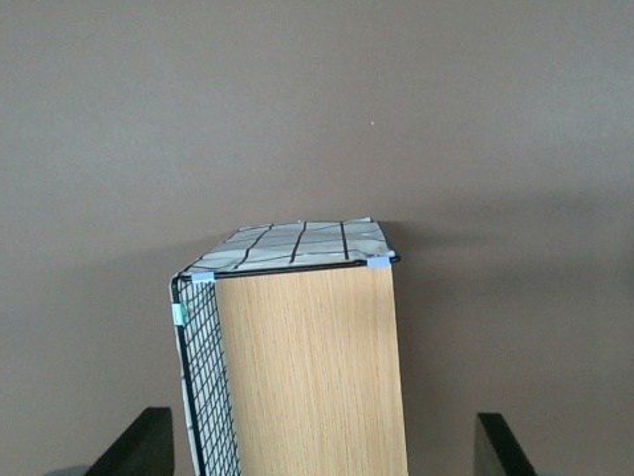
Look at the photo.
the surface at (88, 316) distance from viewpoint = 60.0 cm
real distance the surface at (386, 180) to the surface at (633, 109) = 28.5 cm
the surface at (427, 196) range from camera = 56.7 cm
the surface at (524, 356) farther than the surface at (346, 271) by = 20.1 cm
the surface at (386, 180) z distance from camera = 56.9 cm
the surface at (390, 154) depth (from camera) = 56.4 cm
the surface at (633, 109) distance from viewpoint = 54.6 cm
